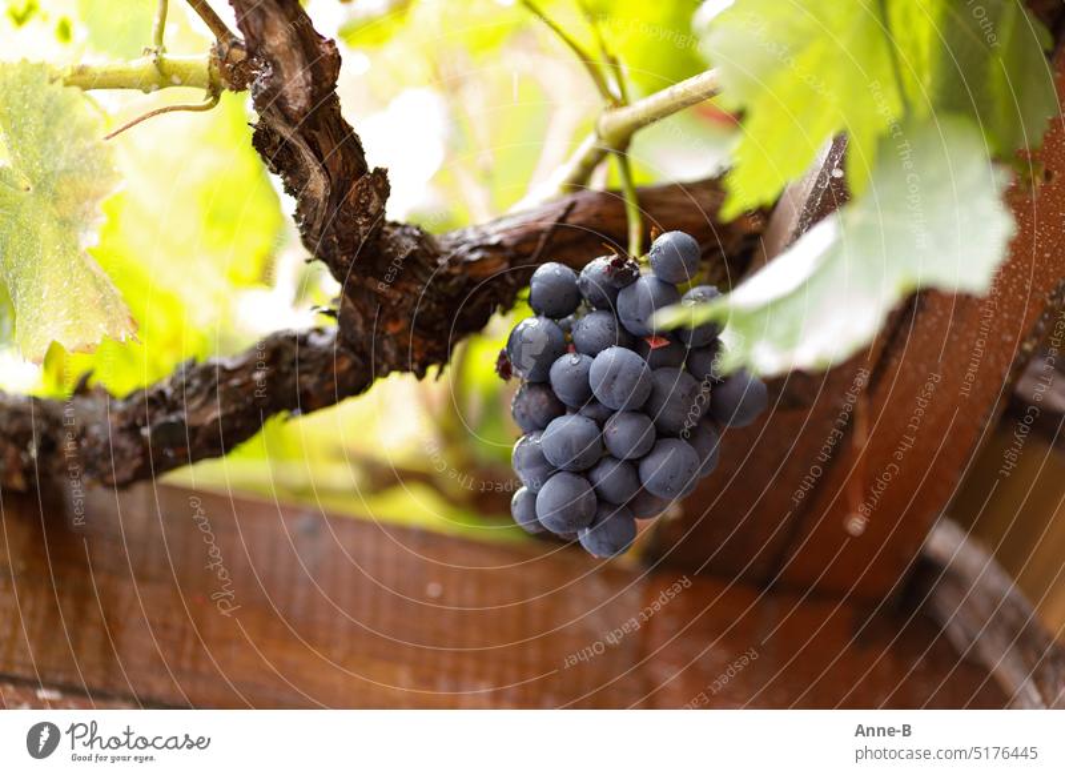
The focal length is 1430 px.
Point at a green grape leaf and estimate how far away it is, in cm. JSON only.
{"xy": [872, 255], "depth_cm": 30.9}
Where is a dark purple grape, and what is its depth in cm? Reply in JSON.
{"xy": [674, 401], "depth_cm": 36.1}
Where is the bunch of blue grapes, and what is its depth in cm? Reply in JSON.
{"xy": [617, 397], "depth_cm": 35.4}
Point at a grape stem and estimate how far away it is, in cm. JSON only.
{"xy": [623, 131], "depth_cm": 42.6}
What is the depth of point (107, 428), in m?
0.46
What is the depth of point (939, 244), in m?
0.31
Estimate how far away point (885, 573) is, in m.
0.52
